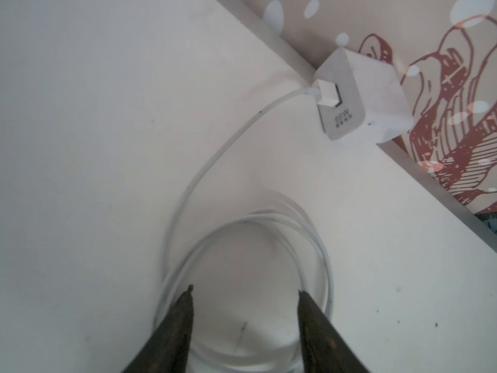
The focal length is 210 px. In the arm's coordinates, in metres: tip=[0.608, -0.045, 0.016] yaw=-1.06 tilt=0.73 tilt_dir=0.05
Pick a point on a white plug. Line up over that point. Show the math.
White plug: pixel (328, 99)
Going straight down, the gripper lands at: (233, 291)
Error right in the picture ≈ 0.053 m
Error up in the picture ≈ 0.101 m
Picture right, in the arm's axes = (cos(yaw), sin(yaw)) = (cos(-1.06), sin(-1.06)) = (0.489, -0.872)
Picture up, in the arm's axes = (-sin(yaw), cos(yaw)) = (0.872, 0.489)
Move = error right × picture right + error up × picture up = 0.053 × (0.489, -0.872) + 0.101 × (0.872, 0.489) = (0.114, 0.003) m
Target = tip + move = (0.608, -0.045) + (0.114, 0.003) = (0.722, -0.042) m
Distance to move = √(0.114² + 0.003²) = 0.114 m
Lined up to begin with (within 0.02 m)? 0.114 ≥ 0.02, so no
